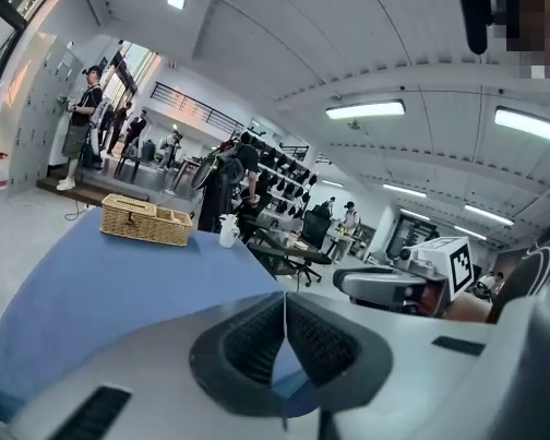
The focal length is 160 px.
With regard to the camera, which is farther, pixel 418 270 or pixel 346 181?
pixel 346 181

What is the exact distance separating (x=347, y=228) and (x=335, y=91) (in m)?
3.07

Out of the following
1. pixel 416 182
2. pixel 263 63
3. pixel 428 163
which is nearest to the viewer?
pixel 263 63

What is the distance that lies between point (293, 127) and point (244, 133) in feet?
5.16

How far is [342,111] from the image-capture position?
2037 mm

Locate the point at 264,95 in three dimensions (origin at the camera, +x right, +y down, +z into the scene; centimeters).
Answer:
(-24.5, -266.2, 297.0)

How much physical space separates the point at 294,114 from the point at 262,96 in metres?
0.79

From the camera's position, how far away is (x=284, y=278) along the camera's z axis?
226.6 cm

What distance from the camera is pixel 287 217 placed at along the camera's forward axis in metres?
3.69

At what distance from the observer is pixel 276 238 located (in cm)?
160.9

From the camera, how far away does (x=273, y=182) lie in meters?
3.24

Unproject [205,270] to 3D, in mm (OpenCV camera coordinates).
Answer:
(-227, 166, 512)

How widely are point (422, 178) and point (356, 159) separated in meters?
1.86

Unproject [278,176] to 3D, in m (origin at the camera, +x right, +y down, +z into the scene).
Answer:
(0.073, -0.880, 3.224)

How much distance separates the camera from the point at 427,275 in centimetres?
15.1

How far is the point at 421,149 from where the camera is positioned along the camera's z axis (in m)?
2.35

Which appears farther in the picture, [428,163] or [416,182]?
[416,182]

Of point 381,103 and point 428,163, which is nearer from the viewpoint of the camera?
point 381,103

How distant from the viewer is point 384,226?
4.39 m

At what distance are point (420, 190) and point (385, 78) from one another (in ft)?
12.37

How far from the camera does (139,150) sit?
245.2cm

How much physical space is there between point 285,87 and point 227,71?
118.8 centimetres

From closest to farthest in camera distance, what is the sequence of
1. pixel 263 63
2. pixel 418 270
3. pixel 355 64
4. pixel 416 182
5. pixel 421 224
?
pixel 418 270 → pixel 355 64 → pixel 263 63 → pixel 416 182 → pixel 421 224
